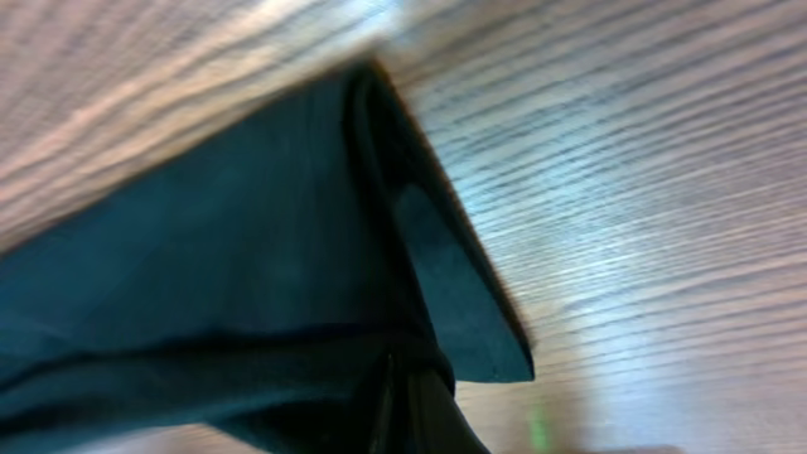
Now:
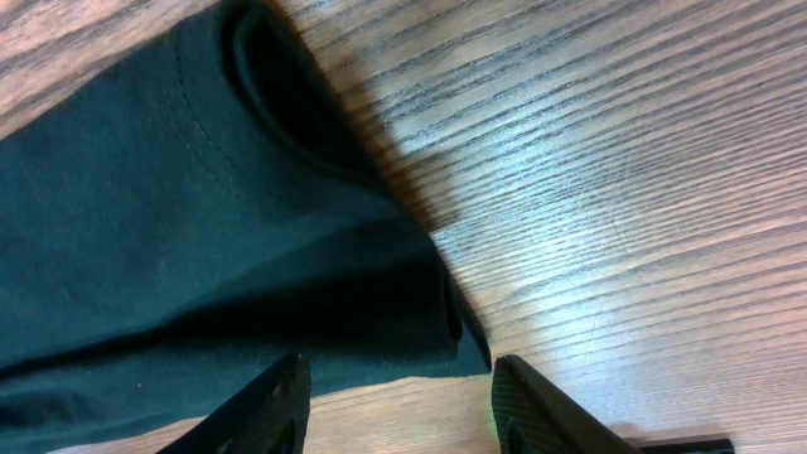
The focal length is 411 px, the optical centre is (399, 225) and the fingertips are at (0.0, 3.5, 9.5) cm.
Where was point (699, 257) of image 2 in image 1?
[744, 283]
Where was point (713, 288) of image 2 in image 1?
[757, 313]
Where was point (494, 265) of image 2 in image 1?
[550, 280]
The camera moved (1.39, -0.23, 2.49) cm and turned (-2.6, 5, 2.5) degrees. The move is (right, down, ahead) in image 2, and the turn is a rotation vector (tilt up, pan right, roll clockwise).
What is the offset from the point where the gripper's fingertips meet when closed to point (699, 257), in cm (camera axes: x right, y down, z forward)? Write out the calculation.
In image 1: (744, 283)
Lens distortion: small, but the shift is too small to rely on once the turn is undone
Depth by eye: about 14.9 cm
Right of the camera = (x - centre x) * depth / focal length = (699 - 399) * 14.9 / 411 = 10.9 cm
Down from the camera = (y - centre y) * depth / focal length = (257 - 225) * 14.9 / 411 = 1.2 cm
From the fingertips = (right, down, depth) - fingertips = (10.9, 1.2, 14.9) - (0.0, 3.5, 9.5) = (10.9, -2.3, 5.4) cm
Between the fingers? no
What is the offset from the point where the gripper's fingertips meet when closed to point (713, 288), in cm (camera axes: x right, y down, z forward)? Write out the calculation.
In image 1: (757, 313)
Lens distortion: small, but the shift is too small to rely on once the turn is undone
Depth by eye: about 16.0 cm
Right of the camera: about 12.4 cm
Down from the camera: about 2.5 cm
From the fingertips = (right, down, depth) - fingertips = (12.4, 2.5, 16.0) - (0.0, 3.5, 9.5) = (12.4, -1.0, 6.5) cm
Between the fingers? no
